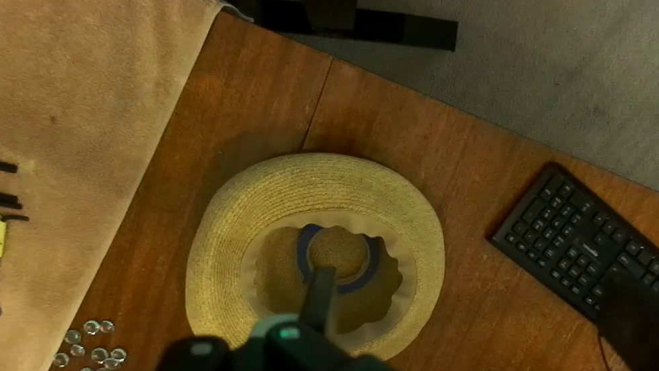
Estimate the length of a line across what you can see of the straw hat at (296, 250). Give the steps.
Physical size: about 30.1 cm
Endpoints: (193, 243), (443, 262)
Size in pixels = sqrt((443 - 193)^2 + (262 - 243)^2) = 251 px
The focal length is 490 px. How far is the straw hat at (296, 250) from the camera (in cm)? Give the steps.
Distance = focal length * physical size / size in pixels = 490 * 30.1 / 251 = 58.8 cm
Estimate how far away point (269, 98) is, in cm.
61.9
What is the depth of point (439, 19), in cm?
128.7
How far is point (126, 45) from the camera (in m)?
0.592
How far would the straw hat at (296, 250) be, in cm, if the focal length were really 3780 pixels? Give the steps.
Distance = focal length * physical size / size in pixels = 3780 * 30.1 / 251 = 453.3 cm
